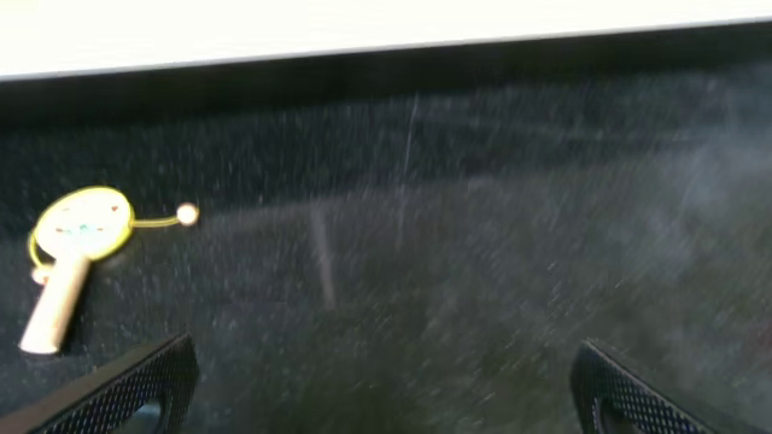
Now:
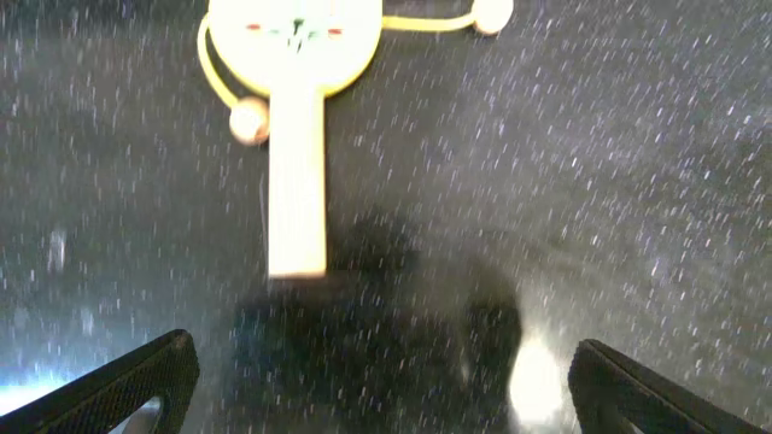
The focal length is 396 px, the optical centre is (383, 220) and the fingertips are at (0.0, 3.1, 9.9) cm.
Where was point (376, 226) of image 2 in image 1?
[106, 326]
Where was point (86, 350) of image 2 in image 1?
out of view
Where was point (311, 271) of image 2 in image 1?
[50, 351]
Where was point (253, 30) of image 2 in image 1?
[59, 232]
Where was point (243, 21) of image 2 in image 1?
[54, 227]
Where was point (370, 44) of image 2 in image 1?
[119, 234]
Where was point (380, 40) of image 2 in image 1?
[133, 232]
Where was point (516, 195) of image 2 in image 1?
[191, 303]
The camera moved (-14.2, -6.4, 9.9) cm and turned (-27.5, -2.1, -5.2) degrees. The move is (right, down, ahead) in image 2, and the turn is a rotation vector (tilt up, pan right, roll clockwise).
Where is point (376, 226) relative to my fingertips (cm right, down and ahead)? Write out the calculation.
Match in image 1: (106, 326)
Lens distortion: small
Corrected for the turn = (106, 326) rotated by (27.5, 2.1, 5.2) degrees = (126, 107)
Disparity in x = 126 - 376 = -250 px
Pixels from centre = 126 - 383 = -257 px
Depth = (focal length * move right - pixels from centre * move ahead) / disparity = (396 * (-14.2) - (-257) * 9.9) / (-250) = (-5623.2 - (-2544.3)) / (-250) = -3078.9 / (-250) = 12.3 cm
Right of the camera = (x - centre x) * depth / focal length = (376 - 383) * 12.3 / 396 = -0.2 cm
Down from the camera = (y - centre y) * depth / focal length = (226 - 220) * 12.3 / 396 = 0.2 cm
From the fingertips = (right, down, depth) - fingertips = (-0.2, 0.2, 12.3) - (0.0, 3.1, 9.9) = (-0.2, -2.9, 2.4) cm
Is that point where the fingertips would close? no
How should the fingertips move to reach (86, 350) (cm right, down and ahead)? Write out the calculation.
Match in image 1: out of view, so can't triangulate
Depth by eye ≈ 11.3 cm
Right of the camera = (x - centre x) * depth / focal length = (86 - 383) * 11.3 / 396 = -8.5 cm
Down from the camera = (y - centre y) * depth / focal length = (350 - 220) * 11.3 / 396 = 3.7 cm
From the fingertips = (right, down, depth) - fingertips = (-8.5, 3.7, 11.3) - (0.0, 3.1, 9.9) = (-8.5, 0.6, 1.4) cm
Is that point where the fingertips would close? no
